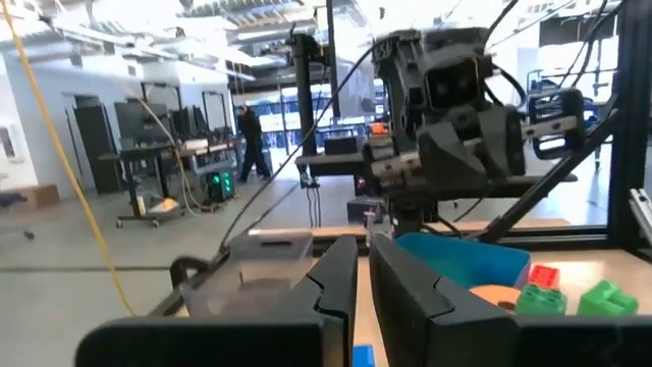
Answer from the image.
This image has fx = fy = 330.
lens-to-spot at column 103, row 282 distance (meters) = 2.6
depth of the spot at column 53, row 171 (meters) = 5.3
farther from viewpoint the spot at column 289, row 262 vs the spot at column 255, row 87 = spot at column 255, row 87
closer one (the spot at column 271, row 92, the spot at column 574, row 296) = spot at column 574, row 296
the spot at column 215, row 72 depth (from camera) (meters) = 4.9
